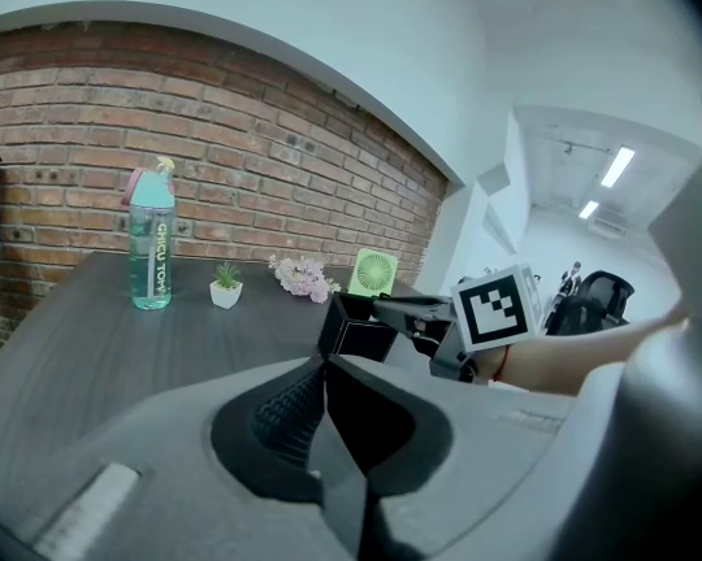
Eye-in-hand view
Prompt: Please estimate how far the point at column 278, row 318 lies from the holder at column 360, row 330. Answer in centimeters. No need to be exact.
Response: approx. 21 cm

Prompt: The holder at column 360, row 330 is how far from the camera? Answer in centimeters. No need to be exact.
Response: approx. 27 cm

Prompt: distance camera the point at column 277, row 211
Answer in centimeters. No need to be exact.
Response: approx. 62 cm

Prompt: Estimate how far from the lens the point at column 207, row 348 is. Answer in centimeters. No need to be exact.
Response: approx. 26 cm

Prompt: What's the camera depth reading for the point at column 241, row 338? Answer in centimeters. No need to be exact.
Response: approx. 31 cm

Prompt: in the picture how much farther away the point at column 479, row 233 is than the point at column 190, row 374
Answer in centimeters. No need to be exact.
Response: approx. 123 cm

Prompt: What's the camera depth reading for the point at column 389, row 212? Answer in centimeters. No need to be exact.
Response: approx. 98 cm

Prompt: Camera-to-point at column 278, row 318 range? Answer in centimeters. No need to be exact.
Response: approx. 40 cm

